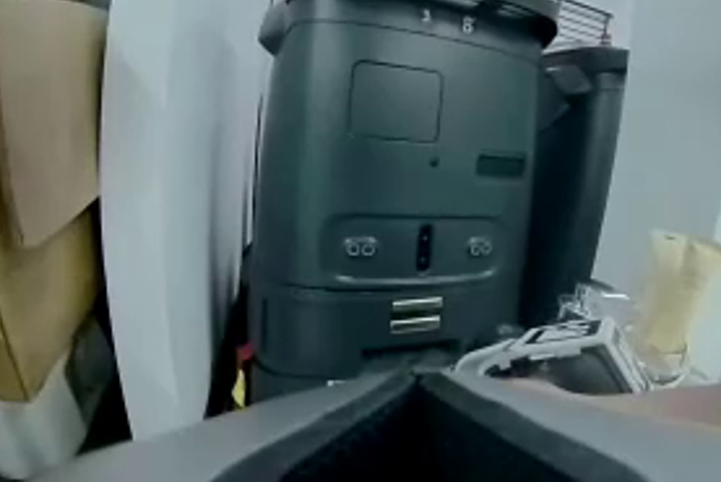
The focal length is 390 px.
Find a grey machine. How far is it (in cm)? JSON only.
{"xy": [407, 178], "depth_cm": 65.6}
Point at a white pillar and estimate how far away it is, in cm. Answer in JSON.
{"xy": [173, 48], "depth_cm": 45.3}
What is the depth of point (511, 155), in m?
0.729
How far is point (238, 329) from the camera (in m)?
1.105
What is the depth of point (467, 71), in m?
0.664
